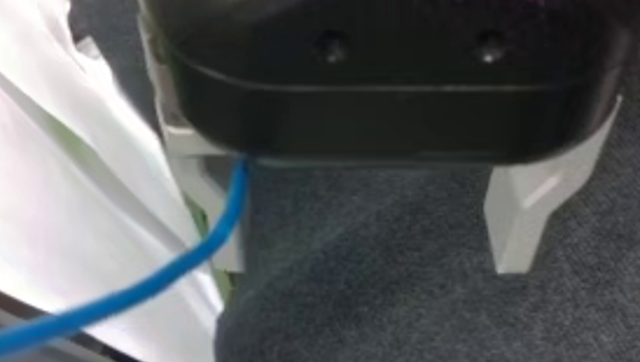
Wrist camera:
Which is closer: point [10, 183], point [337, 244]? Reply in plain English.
Looking at point [10, 183] and point [337, 244], what sits nearer the lens is point [10, 183].
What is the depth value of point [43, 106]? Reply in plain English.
In this image, the depth of point [43, 106] is roughly 0.538 metres.
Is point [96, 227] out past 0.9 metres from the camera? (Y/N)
N
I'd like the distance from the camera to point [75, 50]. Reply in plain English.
The distance from the camera to point [75, 50] is 0.807 metres.
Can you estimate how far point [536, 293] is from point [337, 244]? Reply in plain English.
The vector from point [337, 244] to point [536, 293] has a length of 0.180 metres.
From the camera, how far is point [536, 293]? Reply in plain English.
Point [536, 293] sits 0.517 metres from the camera.
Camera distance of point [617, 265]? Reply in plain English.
In this image, the depth of point [617, 265] is roughly 0.507 metres.
